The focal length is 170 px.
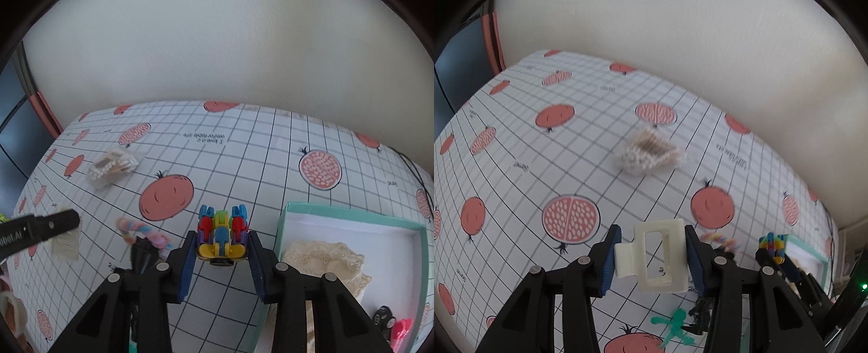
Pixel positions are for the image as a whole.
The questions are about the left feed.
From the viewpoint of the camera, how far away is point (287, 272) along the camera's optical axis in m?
0.07

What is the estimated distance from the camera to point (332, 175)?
177 mm

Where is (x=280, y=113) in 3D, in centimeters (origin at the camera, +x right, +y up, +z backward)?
(10.7, 13.4, -25.3)

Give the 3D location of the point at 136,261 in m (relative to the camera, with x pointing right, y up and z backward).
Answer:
(-0.070, -0.059, -0.120)

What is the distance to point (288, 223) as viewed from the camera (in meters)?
0.15

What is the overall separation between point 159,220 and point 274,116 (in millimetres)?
237

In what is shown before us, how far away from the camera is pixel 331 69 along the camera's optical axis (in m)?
0.19

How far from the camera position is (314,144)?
20.9cm

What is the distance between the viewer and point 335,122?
0.27m

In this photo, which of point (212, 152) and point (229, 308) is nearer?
point (229, 308)

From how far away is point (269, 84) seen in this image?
0.28 meters

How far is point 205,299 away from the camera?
0.13 meters

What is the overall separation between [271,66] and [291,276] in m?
0.34

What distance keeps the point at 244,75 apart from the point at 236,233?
12.55 inches

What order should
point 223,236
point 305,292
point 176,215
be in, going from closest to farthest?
1. point 305,292
2. point 223,236
3. point 176,215

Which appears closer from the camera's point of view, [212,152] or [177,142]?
[212,152]

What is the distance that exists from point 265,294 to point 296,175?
0.500ft

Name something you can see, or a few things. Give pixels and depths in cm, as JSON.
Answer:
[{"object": "teal box", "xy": [352, 214], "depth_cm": 12.3}, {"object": "multicoloured toy", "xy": [222, 233], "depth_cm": 10.4}]
